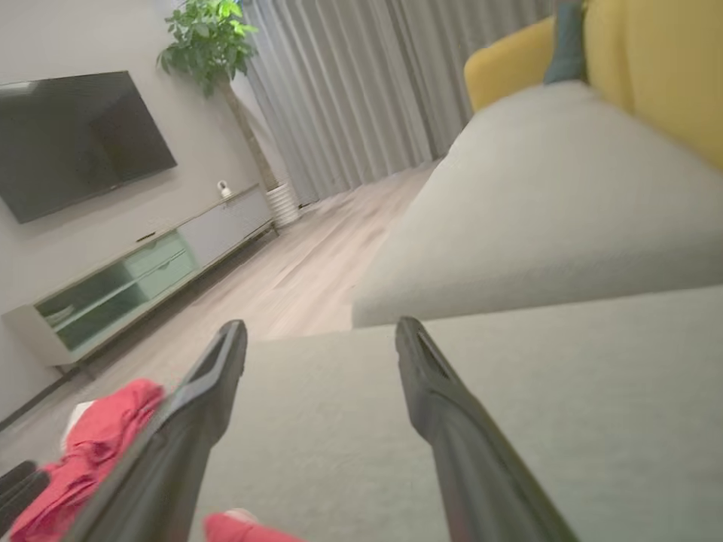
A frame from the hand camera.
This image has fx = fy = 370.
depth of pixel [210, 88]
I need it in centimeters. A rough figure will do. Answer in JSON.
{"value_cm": 330}
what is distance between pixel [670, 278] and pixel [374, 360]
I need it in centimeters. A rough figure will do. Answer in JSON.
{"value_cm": 35}
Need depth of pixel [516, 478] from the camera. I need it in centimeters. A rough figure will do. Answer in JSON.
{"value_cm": 6}
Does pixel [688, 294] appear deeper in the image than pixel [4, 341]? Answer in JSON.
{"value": false}
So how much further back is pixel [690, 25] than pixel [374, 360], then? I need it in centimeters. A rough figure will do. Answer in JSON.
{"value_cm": 31}
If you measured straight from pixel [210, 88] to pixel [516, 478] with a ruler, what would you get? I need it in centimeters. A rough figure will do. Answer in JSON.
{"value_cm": 389}
